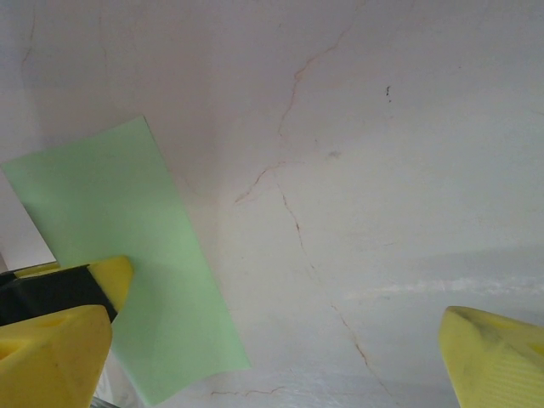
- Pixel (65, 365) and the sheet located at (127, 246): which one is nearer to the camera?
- pixel (65, 365)
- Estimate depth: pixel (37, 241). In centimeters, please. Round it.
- 46 cm
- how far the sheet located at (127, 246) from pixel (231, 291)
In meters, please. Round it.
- 0.09 m
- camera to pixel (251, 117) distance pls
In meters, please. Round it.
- 0.18 m
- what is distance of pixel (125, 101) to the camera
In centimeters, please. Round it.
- 24 cm
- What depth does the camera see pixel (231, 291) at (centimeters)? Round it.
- 23 cm
